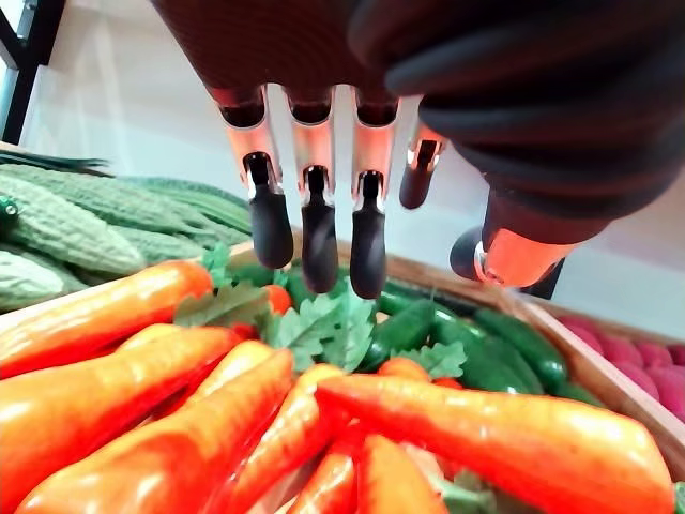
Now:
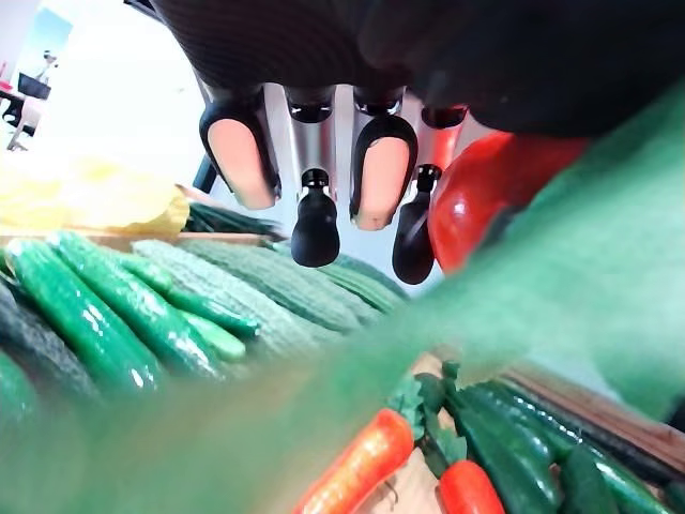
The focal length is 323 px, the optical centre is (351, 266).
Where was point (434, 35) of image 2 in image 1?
on the gripper
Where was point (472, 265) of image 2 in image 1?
moved
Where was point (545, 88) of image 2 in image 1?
on the gripper
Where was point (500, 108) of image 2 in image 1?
on the gripper
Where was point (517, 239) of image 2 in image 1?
moved
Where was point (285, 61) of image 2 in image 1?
on the gripper
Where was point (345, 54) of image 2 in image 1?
on the gripper
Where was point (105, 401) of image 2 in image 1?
out of view
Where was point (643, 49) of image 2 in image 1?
on the gripper
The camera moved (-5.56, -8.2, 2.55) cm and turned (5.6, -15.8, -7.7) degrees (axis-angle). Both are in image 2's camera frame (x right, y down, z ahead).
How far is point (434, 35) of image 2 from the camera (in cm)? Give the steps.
Match in image 1: it moves with the camera, so can't triangulate
Depth ≈ 5.1 cm
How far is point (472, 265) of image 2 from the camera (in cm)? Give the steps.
Match in image 1: it moved, so can't triangulate
Depth ≈ 7.8 cm
